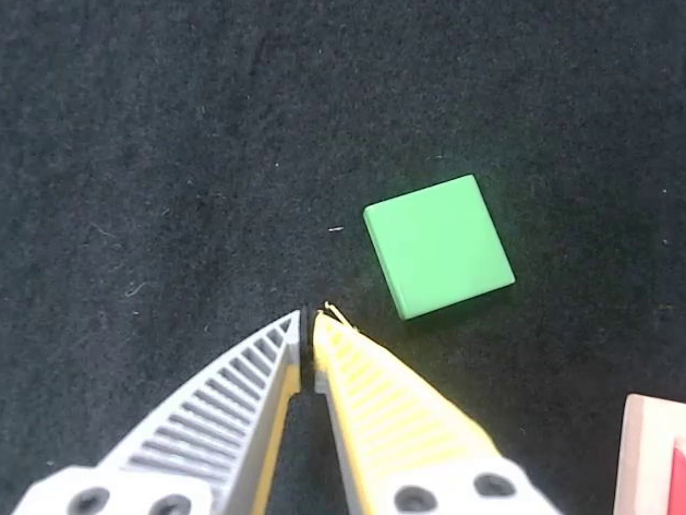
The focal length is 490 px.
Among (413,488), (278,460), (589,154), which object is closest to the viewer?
(413,488)

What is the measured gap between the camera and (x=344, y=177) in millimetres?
155

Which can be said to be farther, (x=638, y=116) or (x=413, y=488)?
(x=638, y=116)

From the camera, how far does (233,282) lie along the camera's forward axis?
0.485 feet

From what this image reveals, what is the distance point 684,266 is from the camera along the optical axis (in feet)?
0.524

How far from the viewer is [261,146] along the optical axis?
0.155 m

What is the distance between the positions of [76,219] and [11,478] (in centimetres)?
7.4

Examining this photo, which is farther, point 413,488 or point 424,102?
point 424,102

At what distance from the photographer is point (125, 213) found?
14.9 cm

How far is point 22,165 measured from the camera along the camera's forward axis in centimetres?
14.9

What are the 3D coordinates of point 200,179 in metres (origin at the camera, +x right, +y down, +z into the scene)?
(-0.044, -0.024, 0.152)

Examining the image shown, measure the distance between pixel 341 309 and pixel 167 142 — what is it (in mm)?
75

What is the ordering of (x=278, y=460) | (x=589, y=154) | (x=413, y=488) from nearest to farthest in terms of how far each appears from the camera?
(x=413, y=488) < (x=278, y=460) < (x=589, y=154)

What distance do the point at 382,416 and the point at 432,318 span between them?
6.2cm

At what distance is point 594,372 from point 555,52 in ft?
0.342

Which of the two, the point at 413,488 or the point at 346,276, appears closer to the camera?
the point at 413,488

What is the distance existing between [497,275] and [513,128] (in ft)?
0.168

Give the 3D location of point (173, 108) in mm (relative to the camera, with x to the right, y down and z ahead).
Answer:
(-53, -47, 155)

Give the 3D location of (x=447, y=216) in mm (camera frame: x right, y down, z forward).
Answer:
(31, -12, 147)

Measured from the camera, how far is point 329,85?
0.524ft

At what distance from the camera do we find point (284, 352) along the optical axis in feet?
0.369

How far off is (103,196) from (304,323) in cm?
7.2

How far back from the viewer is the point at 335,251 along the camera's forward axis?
0.498 feet
